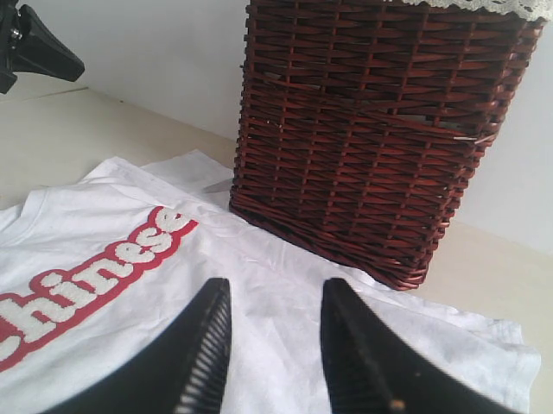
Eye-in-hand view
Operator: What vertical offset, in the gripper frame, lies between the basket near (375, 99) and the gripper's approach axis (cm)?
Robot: 0.6cm up
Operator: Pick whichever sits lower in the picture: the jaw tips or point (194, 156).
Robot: The jaw tips
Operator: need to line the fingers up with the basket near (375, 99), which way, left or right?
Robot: Right
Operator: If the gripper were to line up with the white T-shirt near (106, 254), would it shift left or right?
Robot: Left
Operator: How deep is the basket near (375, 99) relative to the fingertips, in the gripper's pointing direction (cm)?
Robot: 33.5cm
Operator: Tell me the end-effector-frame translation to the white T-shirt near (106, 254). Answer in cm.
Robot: 17.3cm left, then 14.9cm down, then 29.8cm forward
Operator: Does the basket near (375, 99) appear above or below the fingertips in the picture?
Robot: Above
